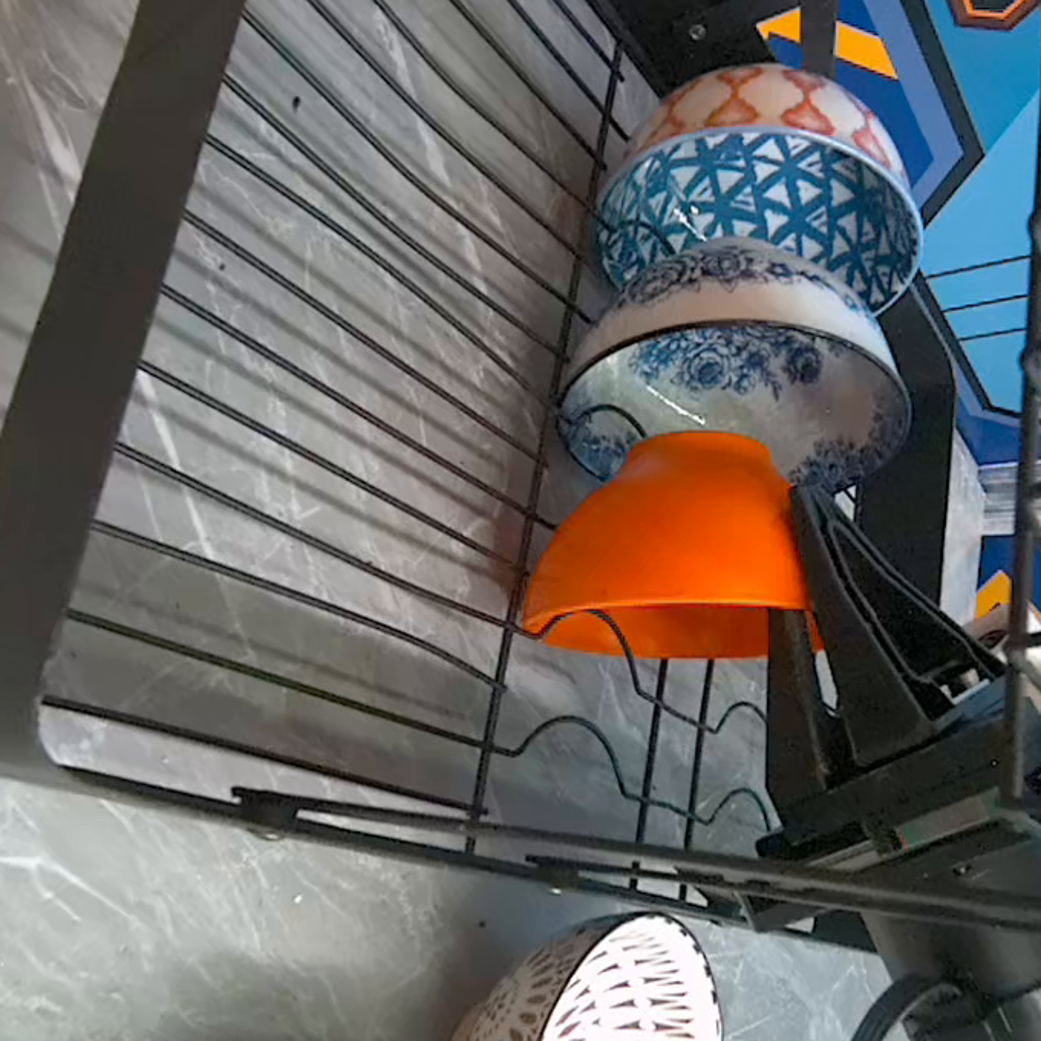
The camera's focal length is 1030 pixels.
Starting at the middle of the photo, does the path to the white floral bowl located at (737, 339) head towards or away from the left border?
Answer:
Away from.
If you cut the photo in half but wanted to keep the part of the white floral bowl located at (737, 339), which half would you keep, right or left?
Answer:
Right.
